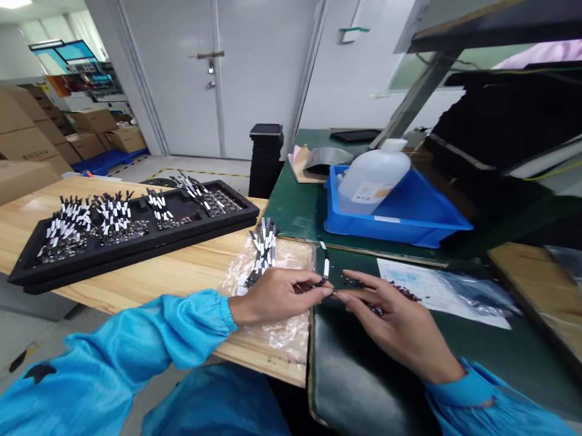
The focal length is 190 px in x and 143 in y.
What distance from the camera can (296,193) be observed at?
0.629m

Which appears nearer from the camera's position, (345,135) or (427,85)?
(427,85)

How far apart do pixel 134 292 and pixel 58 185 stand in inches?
28.71

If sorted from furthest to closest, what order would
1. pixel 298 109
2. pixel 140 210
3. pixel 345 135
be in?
pixel 298 109 > pixel 345 135 > pixel 140 210

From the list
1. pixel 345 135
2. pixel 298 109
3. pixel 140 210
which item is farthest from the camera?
pixel 298 109

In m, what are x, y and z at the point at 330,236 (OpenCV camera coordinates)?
(0.078, 0.053, 0.485)

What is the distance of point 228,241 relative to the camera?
430 millimetres

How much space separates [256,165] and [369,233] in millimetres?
868

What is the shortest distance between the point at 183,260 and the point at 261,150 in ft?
3.105

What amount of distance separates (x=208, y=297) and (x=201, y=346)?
0.222ft

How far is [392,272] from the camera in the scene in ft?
1.489

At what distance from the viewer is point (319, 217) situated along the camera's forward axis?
1.750 ft

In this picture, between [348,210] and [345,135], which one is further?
[345,135]

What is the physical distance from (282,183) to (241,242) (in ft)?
1.113

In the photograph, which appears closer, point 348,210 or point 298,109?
point 348,210

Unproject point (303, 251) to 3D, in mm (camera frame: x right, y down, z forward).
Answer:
(21, 91, 436)

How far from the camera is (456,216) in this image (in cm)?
47.6

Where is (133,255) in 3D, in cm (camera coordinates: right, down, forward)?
(-30.9, 10.4, 31.2)

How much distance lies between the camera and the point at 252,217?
45.0 centimetres

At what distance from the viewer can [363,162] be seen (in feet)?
1.506

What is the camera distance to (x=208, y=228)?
38.9 centimetres

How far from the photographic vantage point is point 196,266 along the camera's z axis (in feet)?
1.182

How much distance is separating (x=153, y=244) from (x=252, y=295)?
0.760 feet
